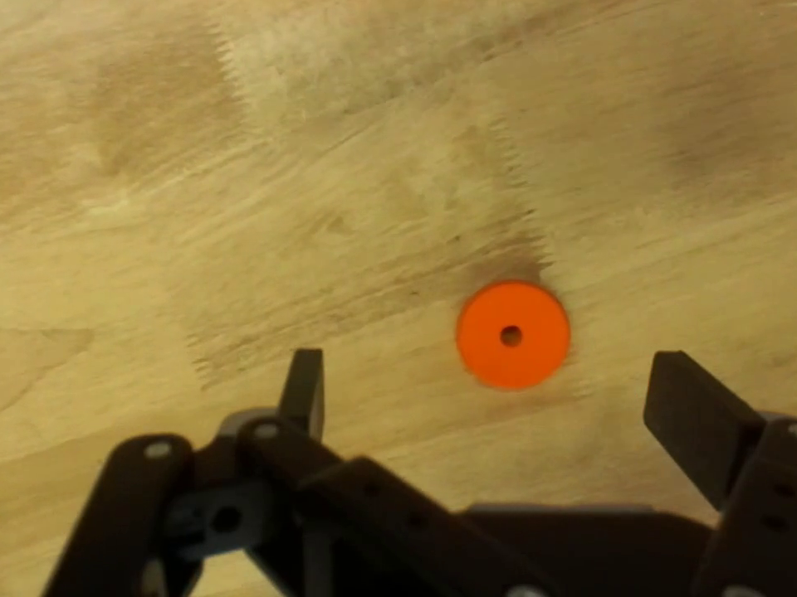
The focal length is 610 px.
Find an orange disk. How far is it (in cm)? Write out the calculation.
Location: (514, 332)
Endpoints: (457, 334), (569, 334)
Apparent span = 569 - 457 = 112 px
Physical span ≈ 3.8 cm
Distance = focal length × physical span / apparent span = 610 × 3.8 / 112 = 20.7 cm
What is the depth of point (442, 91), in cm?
20.7
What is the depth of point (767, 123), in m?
0.196
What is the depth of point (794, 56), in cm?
19.2
